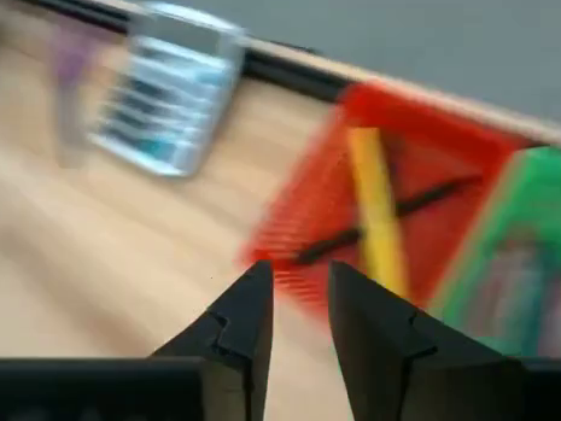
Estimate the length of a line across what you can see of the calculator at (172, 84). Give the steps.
Real size ≈ 15.2 cm
Edges: (142, 168), (200, 11)
Size in the image = sqrt((200 - 142)^2 + (168 - 11)^2) = 167 px
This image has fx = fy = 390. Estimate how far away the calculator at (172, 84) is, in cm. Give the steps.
Depth = focal length * real size / size in the image = 390 * 15.2 / 167 = 35.5 cm
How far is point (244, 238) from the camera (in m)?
0.33
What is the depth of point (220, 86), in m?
0.35
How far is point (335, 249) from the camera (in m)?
0.29
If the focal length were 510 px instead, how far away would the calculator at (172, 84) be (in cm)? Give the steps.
Depth = focal length * real size / size in the image = 510 * 15.2 / 167 = 46.4 cm
